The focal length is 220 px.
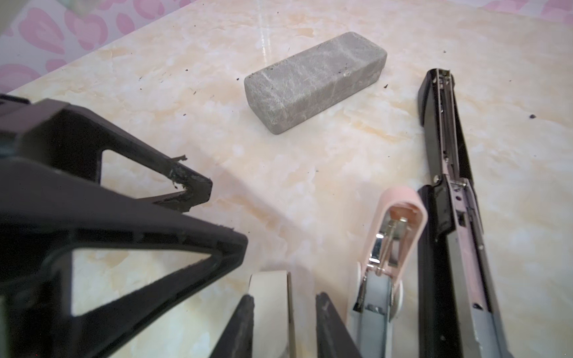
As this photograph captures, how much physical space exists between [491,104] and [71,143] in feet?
1.21

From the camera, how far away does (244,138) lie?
24.2cm

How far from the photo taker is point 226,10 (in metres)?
0.42

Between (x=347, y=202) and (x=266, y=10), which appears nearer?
(x=347, y=202)

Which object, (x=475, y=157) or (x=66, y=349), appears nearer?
(x=66, y=349)

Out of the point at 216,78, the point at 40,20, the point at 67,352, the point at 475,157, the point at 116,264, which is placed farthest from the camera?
the point at 40,20

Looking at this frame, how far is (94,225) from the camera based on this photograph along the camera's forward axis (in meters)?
0.06

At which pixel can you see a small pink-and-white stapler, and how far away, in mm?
[394,237], 134 mm

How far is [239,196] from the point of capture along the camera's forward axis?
0.20 m

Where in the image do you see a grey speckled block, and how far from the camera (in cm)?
[314, 82], 23.2 cm

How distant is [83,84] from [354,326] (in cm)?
42.8

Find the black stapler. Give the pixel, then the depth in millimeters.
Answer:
(450,185), 166 millimeters

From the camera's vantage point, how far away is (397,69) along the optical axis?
294 mm

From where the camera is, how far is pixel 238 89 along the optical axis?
28.8 centimetres

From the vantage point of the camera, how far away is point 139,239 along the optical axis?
0.07 metres

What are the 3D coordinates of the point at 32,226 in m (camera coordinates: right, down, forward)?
(-0.054, 0.010, 0.047)

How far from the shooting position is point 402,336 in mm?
143

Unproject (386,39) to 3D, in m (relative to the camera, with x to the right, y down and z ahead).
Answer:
(0.150, -0.197, 0.337)

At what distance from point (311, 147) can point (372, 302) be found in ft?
0.46

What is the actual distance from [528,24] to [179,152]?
1.717 feet
